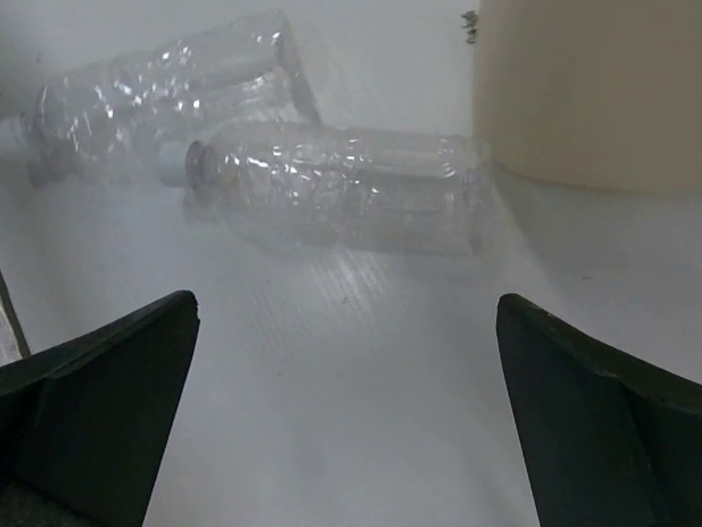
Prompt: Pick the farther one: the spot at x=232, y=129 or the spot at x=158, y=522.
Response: The spot at x=232, y=129 is more distant.

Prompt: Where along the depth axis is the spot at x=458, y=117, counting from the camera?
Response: Roughly 14.6 inches.

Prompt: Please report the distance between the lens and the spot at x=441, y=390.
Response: The camera is 13.0 inches from the spot at x=441, y=390.

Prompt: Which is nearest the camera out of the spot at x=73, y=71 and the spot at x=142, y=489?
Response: Looks like the spot at x=142, y=489.

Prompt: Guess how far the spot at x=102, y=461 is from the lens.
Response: I'd say 4.0 inches.

